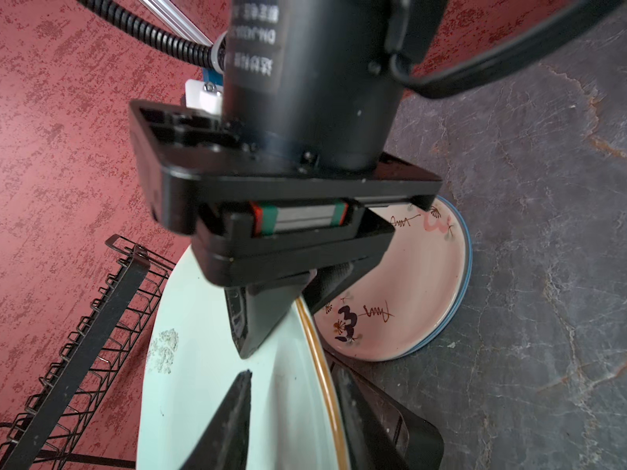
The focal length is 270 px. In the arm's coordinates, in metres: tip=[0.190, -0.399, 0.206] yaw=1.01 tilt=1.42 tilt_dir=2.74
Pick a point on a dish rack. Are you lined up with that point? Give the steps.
Dish rack: pixel (46, 429)
Where the gripper would land if it went straight down: (294, 387)
Gap right in the picture ≈ -0.257 m
Gap up in the picture ≈ 0.036 m (as if seen from straight overhead; perspective puts the point's pixel below the landing spot)
Picture right, in the arm's axes = (cos(yaw), sin(yaw)) = (cos(1.01), sin(1.01)) = (0.532, 0.847)
Picture up, in the arm's axes = (-sin(yaw), cos(yaw)) = (-0.847, 0.532)
Move = gap right × picture right + gap up × picture up = -0.257 × (0.532, 0.847) + 0.036 × (-0.847, 0.532) = (-0.167, -0.199) m
Target = tip + move = (0.190, -0.399) + (-0.167, -0.199) = (0.023, -0.598) m
Distance to move = √((-0.167)² + (-0.199)²) = 0.260 m
Lined up (within 0.02 m)? 0.260 ≥ 0.02, so no
